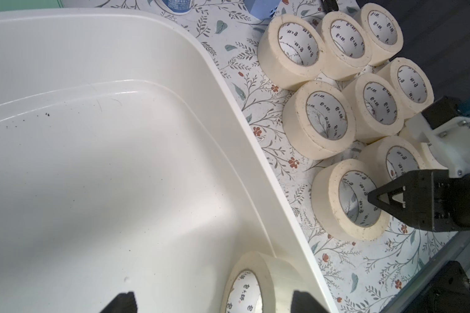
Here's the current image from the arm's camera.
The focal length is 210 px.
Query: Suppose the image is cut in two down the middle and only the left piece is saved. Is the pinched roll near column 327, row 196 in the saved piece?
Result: no
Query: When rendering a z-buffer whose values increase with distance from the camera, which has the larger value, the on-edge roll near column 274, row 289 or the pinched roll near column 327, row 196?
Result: the pinched roll
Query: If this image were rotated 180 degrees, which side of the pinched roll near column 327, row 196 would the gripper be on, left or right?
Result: right
